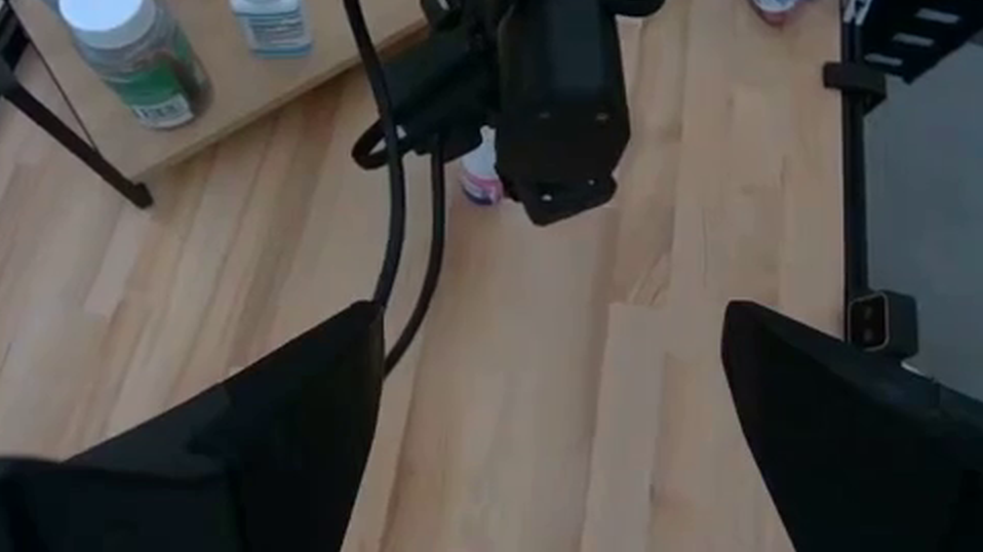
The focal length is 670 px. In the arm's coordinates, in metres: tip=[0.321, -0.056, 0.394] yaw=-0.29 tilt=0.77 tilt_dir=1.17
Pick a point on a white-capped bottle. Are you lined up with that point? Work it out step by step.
White-capped bottle: pixel (267, 7)
Spot straight below the gripper: (464, 476)
Offset right in the picture ≈ -0.152 m
Offset up in the picture ≈ 0.306 m
Picture right, in the arm's axes = (cos(yaw), sin(yaw)) = (cos(-0.29), sin(-0.29)) = (0.958, -0.286)
Picture up, in the arm's axes = (-sin(yaw), cos(yaw)) = (0.286, 0.958)
Move = offset right × picture right + offset up × picture up = -0.152 × (0.958, -0.286) + 0.306 × (0.286, 0.958) = (-0.058, 0.337) m
Goal = tip + move = (0.321, -0.056) + (-0.058, 0.337) = (0.263, 0.281) m
Length of the move = √((-0.058)² + 0.337²) = 0.342 m
Lined up (within 0.02 m)? 0.342 ≥ 0.02, so no
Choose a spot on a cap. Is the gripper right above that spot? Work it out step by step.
Cap: pixel (109, 9)
Spot straight below the gripper: (464, 476)
Offset right in the picture ≈ -0.229 m
Offset up in the picture ≈ 0.255 m
Picture right, in the arm's axes = (cos(yaw), sin(yaw)) = (cos(-0.29), sin(-0.29)) = (0.958, -0.286)
Picture up, in the arm's axes = (-sin(yaw), cos(yaw)) = (0.286, 0.958)
Move = offset right × picture right + offset up × picture up = -0.229 × (0.958, -0.286) + 0.255 × (0.286, 0.958) = (-0.146, 0.310) m
Goal = tip + move = (0.321, -0.056) + (-0.146, 0.310) = (0.175, 0.254) m
Length of the move = √((-0.146)² + 0.310²) = 0.343 m
Lined up (within 0.02 m)? 0.343 ≥ 0.02, so no
